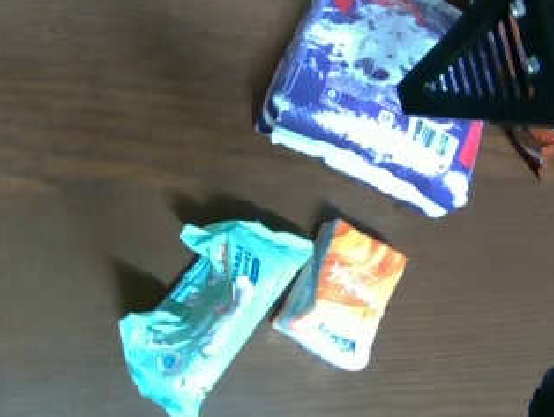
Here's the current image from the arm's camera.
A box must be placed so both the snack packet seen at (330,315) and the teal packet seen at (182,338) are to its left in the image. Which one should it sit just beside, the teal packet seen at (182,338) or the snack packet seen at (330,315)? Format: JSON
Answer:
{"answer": "the snack packet"}
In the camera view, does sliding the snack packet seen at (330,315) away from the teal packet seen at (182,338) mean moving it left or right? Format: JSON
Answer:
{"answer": "right"}
